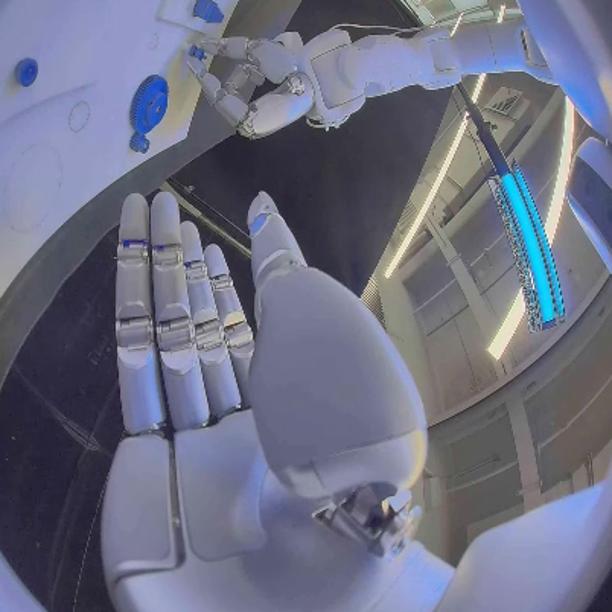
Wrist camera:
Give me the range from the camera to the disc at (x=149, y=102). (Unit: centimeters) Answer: 14 cm
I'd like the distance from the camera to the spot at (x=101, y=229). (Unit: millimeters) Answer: 184 mm
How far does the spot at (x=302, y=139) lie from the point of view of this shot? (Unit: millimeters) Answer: 833 mm
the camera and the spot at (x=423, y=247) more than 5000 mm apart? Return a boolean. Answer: false
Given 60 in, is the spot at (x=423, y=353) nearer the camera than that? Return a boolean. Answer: false
